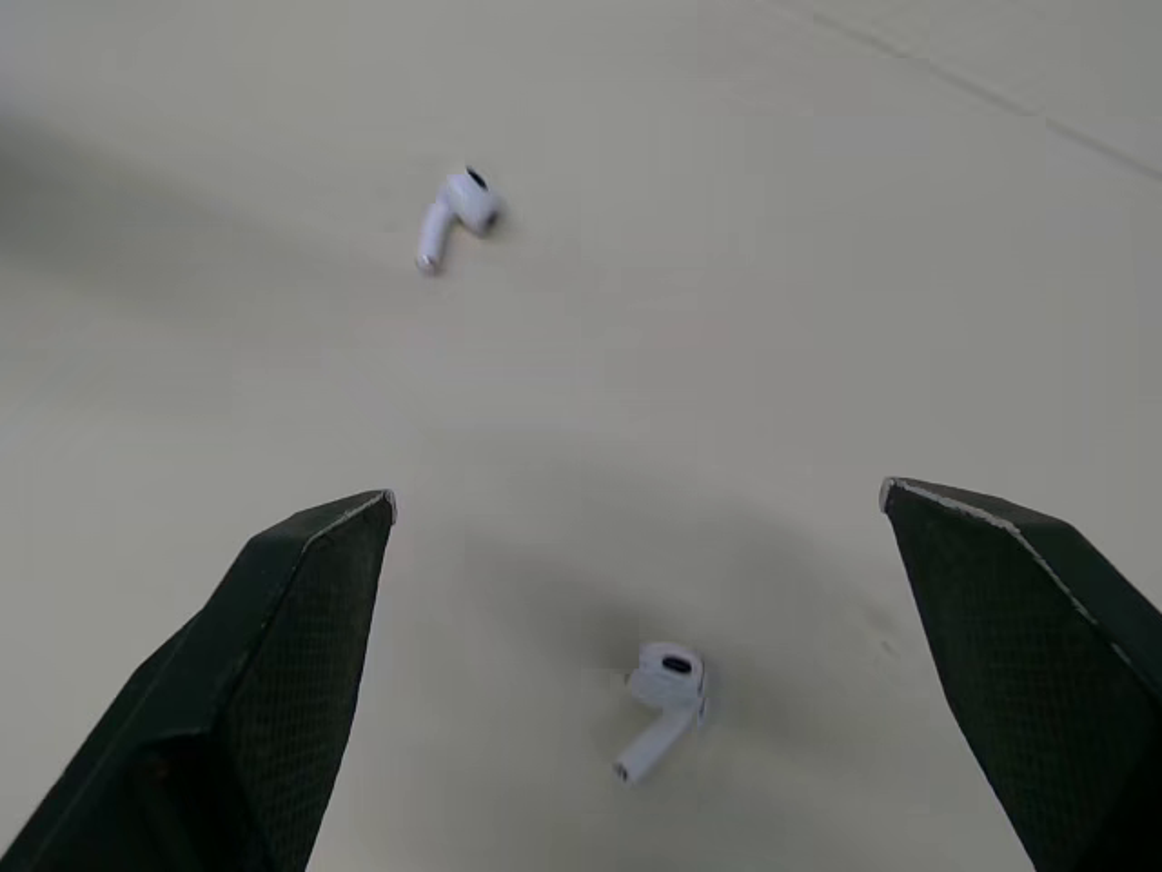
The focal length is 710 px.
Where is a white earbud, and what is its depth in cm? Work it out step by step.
Pixel: (465, 200)
Endpoints: (419, 241), (489, 189)
Size in pixels = sqrt((489 - 419)**2 + (241 - 189)**2) = 87 px
Physical size ~ 2.5 cm
Depth = focal length * physical size / size in pixels = 710 * 2.5 / 87 = 20.4 cm
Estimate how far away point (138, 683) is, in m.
0.060
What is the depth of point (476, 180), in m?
0.204
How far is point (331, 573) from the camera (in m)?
0.079
